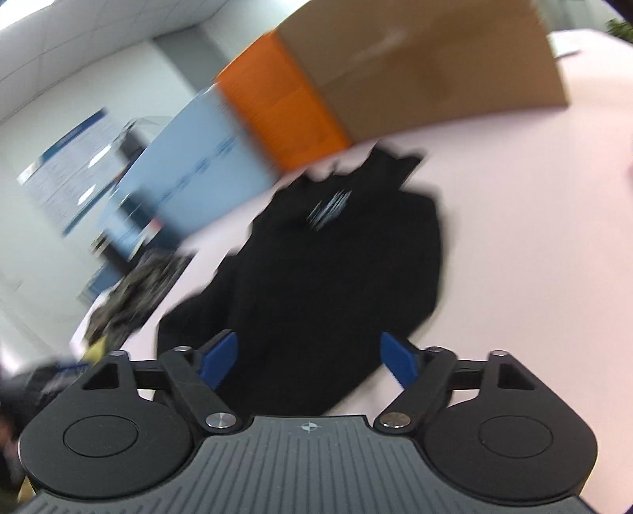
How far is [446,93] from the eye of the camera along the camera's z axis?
0.360 m

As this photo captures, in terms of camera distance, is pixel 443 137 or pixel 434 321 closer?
pixel 434 321

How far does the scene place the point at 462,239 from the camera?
0.246m

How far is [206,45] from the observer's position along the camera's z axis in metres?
3.249

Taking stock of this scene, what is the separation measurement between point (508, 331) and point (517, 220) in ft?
0.374

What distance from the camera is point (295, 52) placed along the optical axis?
0.436 m

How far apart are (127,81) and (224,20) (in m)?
1.824

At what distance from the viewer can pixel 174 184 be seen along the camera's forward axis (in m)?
0.727

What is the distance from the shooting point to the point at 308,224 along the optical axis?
0.387 meters

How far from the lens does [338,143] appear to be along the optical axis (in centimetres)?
57.3

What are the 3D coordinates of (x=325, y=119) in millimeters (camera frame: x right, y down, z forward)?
(29, -292, 541)

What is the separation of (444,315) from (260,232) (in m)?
0.320

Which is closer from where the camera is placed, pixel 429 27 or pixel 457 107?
pixel 429 27

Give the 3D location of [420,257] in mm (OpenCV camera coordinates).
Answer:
(95, -8, 245)

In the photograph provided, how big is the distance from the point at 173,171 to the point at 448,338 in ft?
2.442

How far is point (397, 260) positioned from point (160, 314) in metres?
0.485

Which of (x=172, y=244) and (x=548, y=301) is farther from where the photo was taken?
(x=172, y=244)

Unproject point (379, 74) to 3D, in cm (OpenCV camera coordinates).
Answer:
(11.2, -30.9, 39.8)

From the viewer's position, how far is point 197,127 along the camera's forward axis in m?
0.597

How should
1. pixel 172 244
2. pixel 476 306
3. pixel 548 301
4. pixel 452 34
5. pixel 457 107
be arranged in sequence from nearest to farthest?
1. pixel 548 301
2. pixel 476 306
3. pixel 452 34
4. pixel 457 107
5. pixel 172 244

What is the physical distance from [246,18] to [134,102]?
2.048 meters

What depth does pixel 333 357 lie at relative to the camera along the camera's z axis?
0.230m

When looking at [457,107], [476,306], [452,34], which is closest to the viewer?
[476,306]
